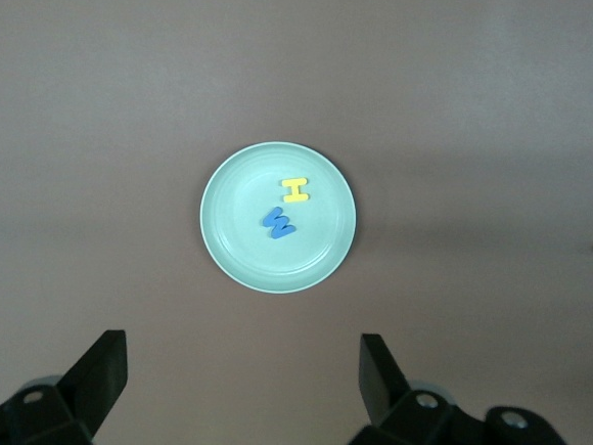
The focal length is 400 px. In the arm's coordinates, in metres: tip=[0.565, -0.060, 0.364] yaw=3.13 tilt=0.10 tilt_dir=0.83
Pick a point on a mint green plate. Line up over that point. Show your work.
Mint green plate: pixel (243, 189)
Going straight down, the gripper lands at: (280, 205)
Error right in the picture ≈ -0.047 m
Error up in the picture ≈ 0.021 m
Picture right, in the arm's axes = (cos(yaw), sin(yaw)) = (cos(3.13), sin(3.13)) = (-1.000, 0.012)
Picture up, in the arm's axes = (-sin(yaw), cos(yaw)) = (-0.012, -1.000)
Move = error right · picture right + error up · picture up = -0.047 · (-1.000, 0.012) + 0.021 · (-0.012, -1.000) = (0.047, -0.022) m
Goal = tip + move = (0.565, -0.060) + (0.047, -0.022) = (0.612, -0.082) m
Length of the move = √(0.047² + (-0.022)²) = 0.052 m
Lined up already (within 0.02 m)? 0.052 ≥ 0.02, so no
